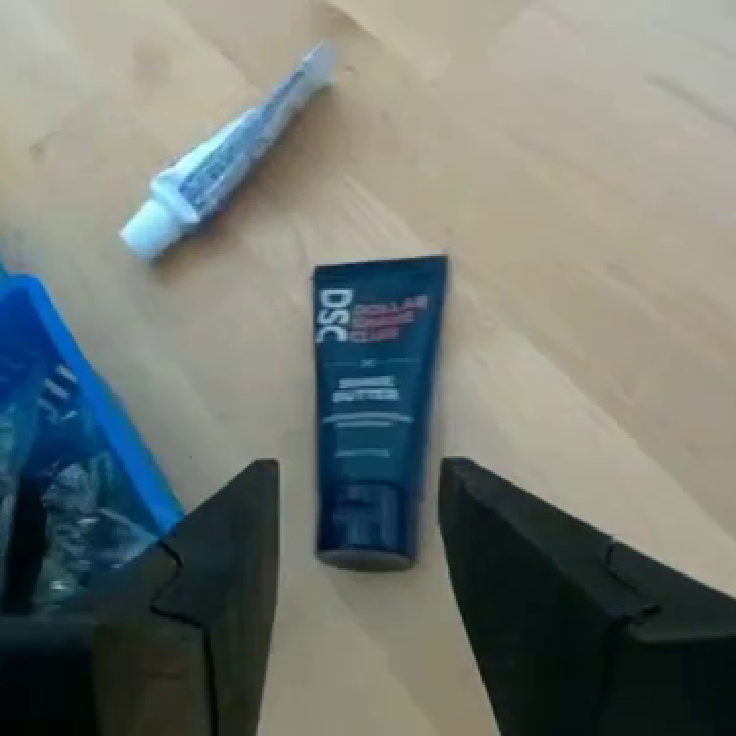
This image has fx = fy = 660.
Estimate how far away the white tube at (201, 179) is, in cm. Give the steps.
Actual size ~ 10.3 cm
Opposite edges: (131, 250), (329, 52)
Apparent size = sqrt((329 - 131)**2 + (250 - 52)**2) = 280 px
Depth = focal length * actual size / apparent size = 660 * 10.3 / 280 = 24.3 cm
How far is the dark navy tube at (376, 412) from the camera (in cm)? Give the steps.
Actual size ~ 3.3 cm
Opposite edges: (315, 412), (430, 412)
Apparent size = 430 - 315 = 115 px
Depth = focal length * actual size / apparent size = 660 * 3.3 / 115 = 18.9 cm
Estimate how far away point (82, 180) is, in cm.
28.1
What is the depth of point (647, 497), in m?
0.178
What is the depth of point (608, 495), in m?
0.181
